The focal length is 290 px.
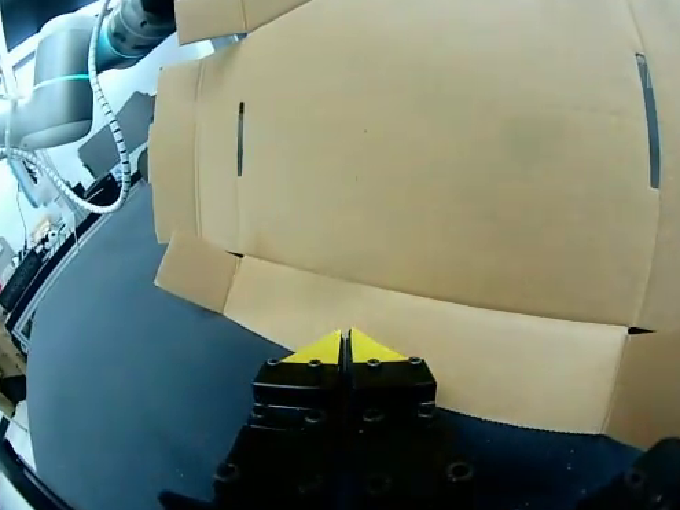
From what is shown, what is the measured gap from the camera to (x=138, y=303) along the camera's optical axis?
19.4 centimetres

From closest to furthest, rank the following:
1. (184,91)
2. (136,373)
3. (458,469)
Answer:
(458,469), (136,373), (184,91)

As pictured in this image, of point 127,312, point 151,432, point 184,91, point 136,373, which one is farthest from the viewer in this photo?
point 127,312

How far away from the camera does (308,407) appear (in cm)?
7.5

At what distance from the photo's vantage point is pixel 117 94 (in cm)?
202.2

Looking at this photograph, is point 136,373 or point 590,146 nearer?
point 590,146

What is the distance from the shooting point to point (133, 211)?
415 mm

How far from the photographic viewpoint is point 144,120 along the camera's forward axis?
2.117m

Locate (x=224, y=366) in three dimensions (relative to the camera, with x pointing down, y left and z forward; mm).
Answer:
(56, 58, 130)

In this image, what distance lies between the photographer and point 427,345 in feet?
0.327

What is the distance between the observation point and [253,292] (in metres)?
0.161

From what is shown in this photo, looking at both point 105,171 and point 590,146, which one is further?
point 105,171

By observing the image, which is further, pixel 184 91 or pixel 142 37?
pixel 142 37

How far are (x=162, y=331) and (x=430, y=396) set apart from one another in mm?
165

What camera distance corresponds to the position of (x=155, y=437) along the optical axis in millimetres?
102

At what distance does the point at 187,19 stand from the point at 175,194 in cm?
12.7

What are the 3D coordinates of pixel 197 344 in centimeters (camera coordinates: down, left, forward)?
(5.2, 8.0, 14.4)

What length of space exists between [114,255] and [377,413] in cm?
38.7

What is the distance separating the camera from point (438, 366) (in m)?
0.094

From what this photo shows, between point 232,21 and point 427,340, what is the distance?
0.657 feet

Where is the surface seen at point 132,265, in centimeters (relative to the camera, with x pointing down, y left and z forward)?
(1.6, 21.8, 24.8)

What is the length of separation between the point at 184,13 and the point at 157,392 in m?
0.223

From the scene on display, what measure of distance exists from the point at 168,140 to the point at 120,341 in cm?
15.7
